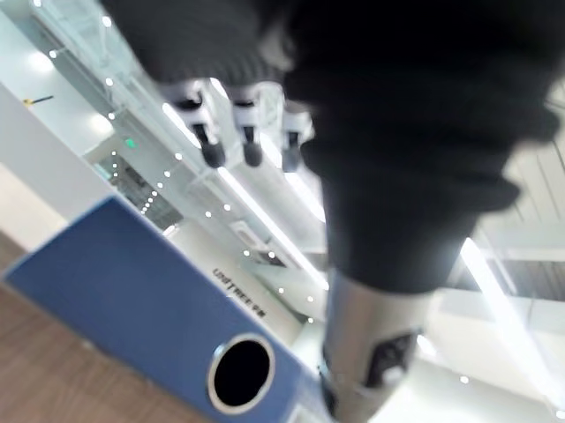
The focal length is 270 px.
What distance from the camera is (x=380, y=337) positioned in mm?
78

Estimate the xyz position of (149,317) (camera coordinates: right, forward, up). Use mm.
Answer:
(-35, 67, -25)

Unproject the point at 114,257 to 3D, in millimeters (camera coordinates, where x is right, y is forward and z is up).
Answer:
(-44, 67, -10)

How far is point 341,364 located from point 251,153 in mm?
143

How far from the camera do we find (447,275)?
0.216 ft

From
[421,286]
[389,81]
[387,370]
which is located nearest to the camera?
[389,81]

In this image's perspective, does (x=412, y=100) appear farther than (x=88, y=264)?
No

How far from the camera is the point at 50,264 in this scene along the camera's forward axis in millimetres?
63

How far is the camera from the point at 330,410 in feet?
0.35

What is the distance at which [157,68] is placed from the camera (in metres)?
0.08

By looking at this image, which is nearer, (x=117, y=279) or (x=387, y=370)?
(x=117, y=279)

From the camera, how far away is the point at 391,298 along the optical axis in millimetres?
66

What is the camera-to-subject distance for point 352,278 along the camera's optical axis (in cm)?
6.8

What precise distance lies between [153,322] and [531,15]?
9.7 centimetres

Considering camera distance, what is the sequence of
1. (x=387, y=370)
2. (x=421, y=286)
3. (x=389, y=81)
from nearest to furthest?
(x=389, y=81) < (x=421, y=286) < (x=387, y=370)

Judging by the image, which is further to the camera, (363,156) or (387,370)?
(387,370)

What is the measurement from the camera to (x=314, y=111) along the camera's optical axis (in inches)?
2.17

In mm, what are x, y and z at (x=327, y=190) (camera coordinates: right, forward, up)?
(9, 60, 7)

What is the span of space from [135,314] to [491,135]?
0.08m

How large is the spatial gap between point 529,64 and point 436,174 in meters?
0.02

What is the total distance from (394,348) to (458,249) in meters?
0.04

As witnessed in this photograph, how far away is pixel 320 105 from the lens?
0.05 metres
